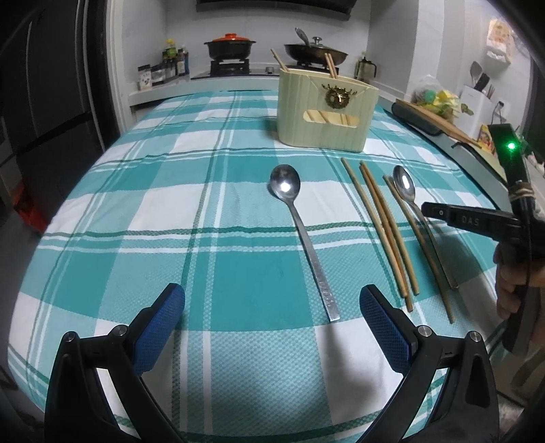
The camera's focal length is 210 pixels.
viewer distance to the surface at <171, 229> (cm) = 19.1
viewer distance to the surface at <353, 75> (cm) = 106.2
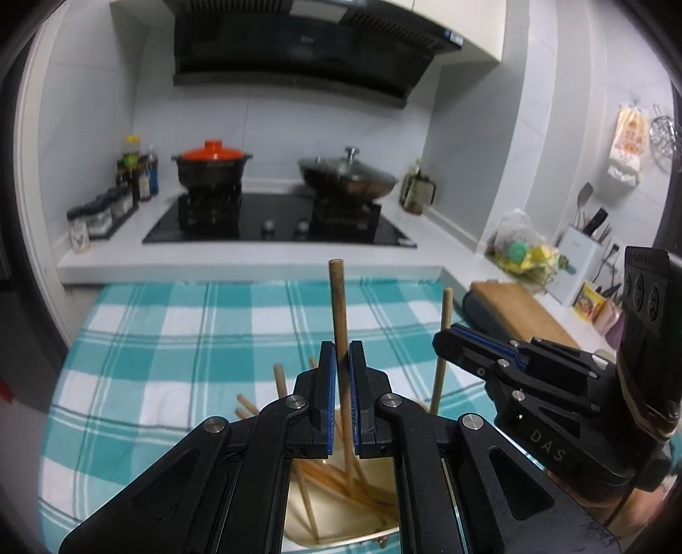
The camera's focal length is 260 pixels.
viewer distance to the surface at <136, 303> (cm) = 41.9
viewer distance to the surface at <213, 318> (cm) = 44.4
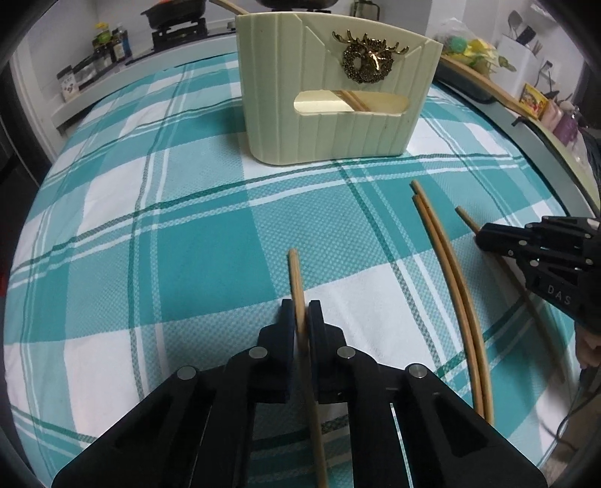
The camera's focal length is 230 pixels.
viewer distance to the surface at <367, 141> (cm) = 17.7
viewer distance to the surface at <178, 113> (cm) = 24.1
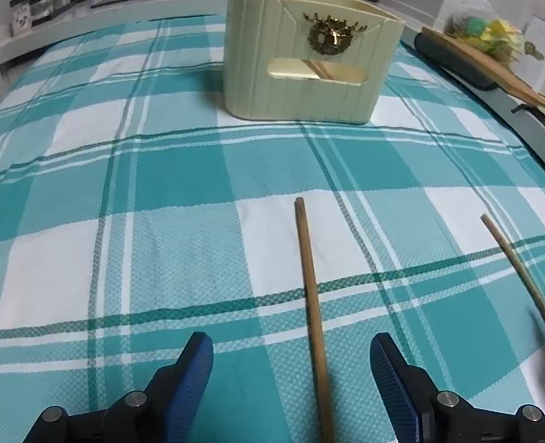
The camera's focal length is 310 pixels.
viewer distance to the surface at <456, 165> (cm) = 29.4
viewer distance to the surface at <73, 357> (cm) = 12.8
